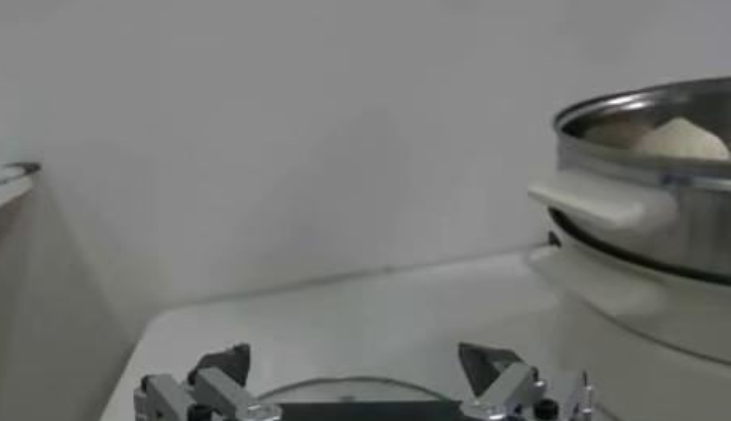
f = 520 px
Prompt: Tell me if the point at x=582, y=308 is beyond 200 mm from the camera.
Response: yes

Prompt: Compute the depth of the point at x=226, y=251 in camera coordinates.
Response: ~676 mm

Prompt: Is the point at x=277, y=369 less than 300 mm away from where the picture was taken?
Response: no

Prompt: Distance of the point at x=277, y=369 relative to the point at x=582, y=308?
Response: ~295 mm

Prompt: What is the true 3D distance from the point at x=472, y=326 to the point at x=172, y=123?
Response: ~420 mm

